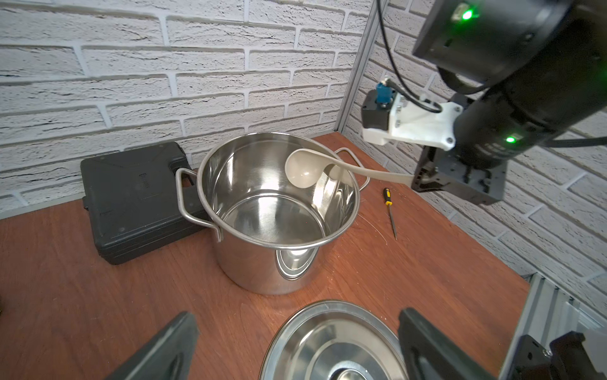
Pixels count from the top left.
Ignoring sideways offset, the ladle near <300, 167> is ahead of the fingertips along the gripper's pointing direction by 36.7 centimeters.
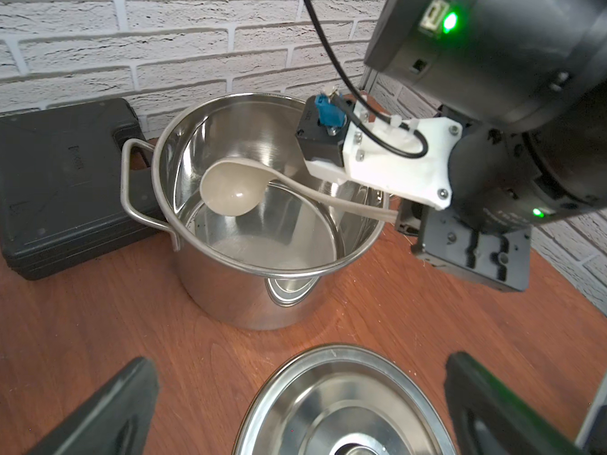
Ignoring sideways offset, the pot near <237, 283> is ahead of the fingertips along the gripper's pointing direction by 16.3 centimeters.
